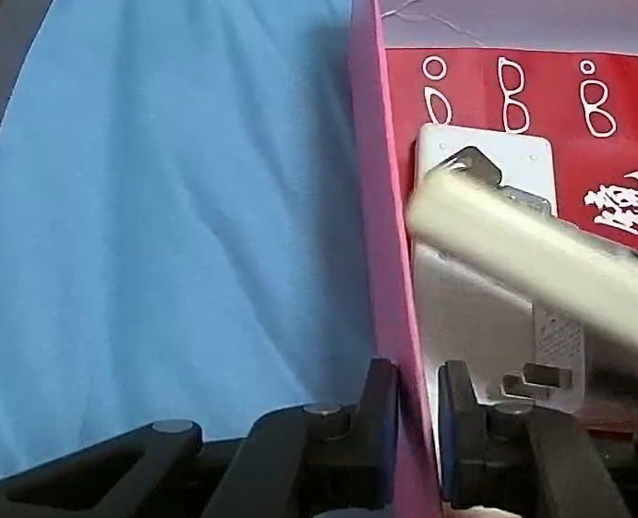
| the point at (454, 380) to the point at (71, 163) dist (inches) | 7.8 |
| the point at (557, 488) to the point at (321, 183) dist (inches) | 7.9 |
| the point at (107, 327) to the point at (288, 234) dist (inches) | 2.9 |
